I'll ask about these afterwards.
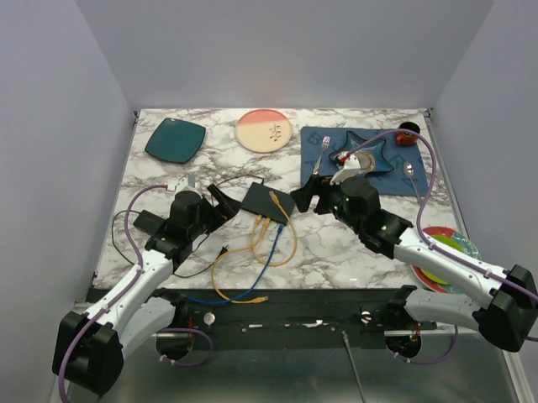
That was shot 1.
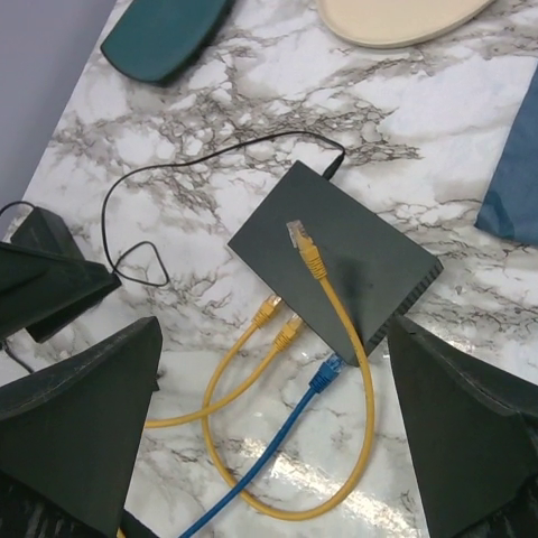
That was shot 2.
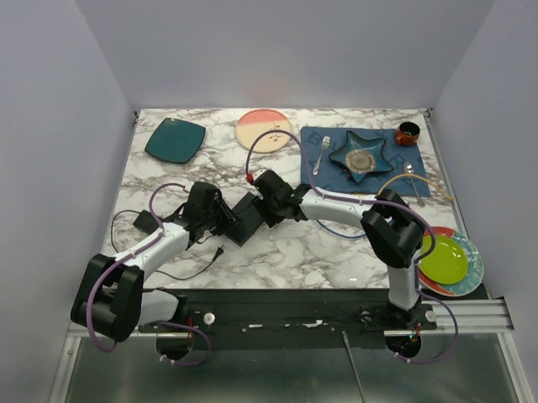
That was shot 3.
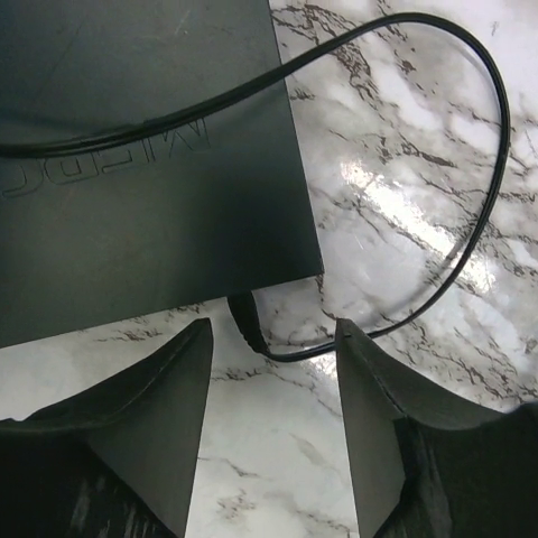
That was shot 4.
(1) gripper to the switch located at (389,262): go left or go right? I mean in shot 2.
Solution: Right
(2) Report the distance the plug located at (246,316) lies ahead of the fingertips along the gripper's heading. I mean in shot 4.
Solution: Around 0.7 centimeters
